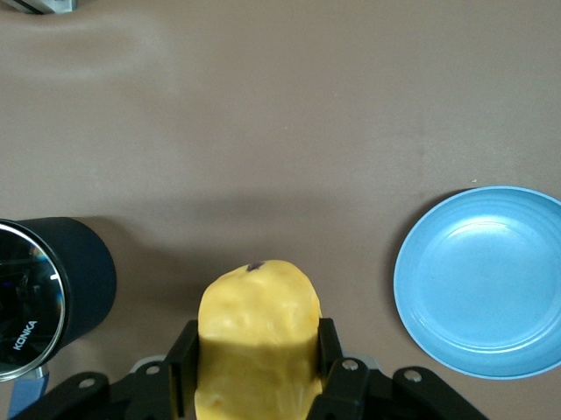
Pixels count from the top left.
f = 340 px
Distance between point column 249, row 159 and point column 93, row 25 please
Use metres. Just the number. 0.256
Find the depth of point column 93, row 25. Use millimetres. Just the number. 410
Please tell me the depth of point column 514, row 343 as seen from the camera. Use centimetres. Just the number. 35.1
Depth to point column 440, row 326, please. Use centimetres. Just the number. 36.2
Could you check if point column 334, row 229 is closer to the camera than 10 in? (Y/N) N.
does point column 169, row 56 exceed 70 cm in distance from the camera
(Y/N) N.
